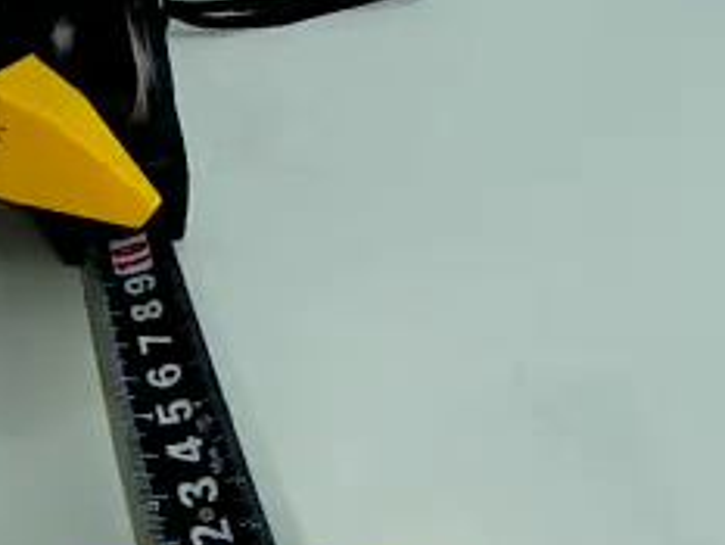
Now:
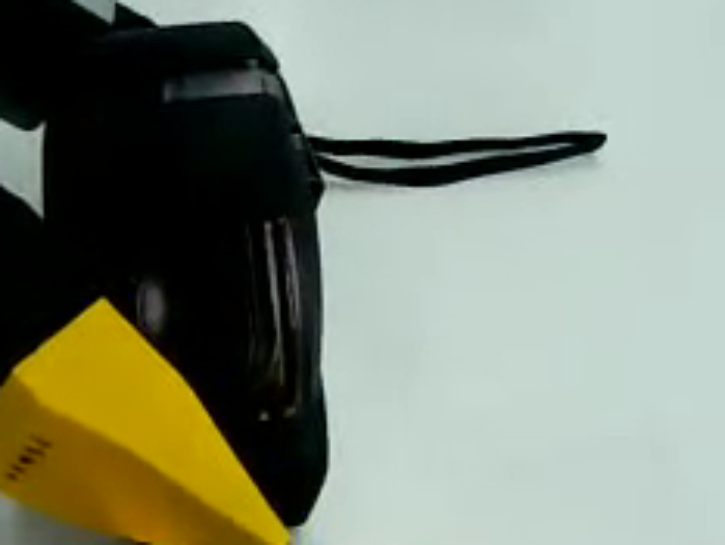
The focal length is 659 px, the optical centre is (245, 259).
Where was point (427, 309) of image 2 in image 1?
[274, 100]
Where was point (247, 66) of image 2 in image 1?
out of view
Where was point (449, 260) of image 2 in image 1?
[292, 69]
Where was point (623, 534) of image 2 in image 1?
[441, 226]
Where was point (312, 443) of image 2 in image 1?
[170, 140]
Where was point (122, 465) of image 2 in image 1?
[41, 130]
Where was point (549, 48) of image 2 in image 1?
out of view
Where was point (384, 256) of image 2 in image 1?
[240, 72]
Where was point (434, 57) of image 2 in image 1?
out of view
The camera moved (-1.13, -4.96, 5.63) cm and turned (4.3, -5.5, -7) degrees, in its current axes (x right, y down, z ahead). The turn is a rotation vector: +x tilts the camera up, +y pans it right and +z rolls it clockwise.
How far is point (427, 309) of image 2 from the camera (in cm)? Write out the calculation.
In image 1: (274, 100)
Lens distortion: small
With the camera's turn undone = (274, 100) rotated by (-4.3, 5.5, 7) degrees = (353, 159)
Parallax in y = 159 − 309 = -150 px
Pixels from centre = 159 − 259 = -100 px
Depth = (focal length × move down − pixels from centre × move ahead) ÷ parallax = (659 × (-4.96) − (-100) × 5.63) ÷ (-150) = (-3268.64 − (-563)) ÷ (-150) = -2705.64 ÷ (-150) = 18.0 cm
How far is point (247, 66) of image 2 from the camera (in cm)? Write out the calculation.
In image 1: out of view, so can't triangulate
Depth by eye ≈ 10.4 cm
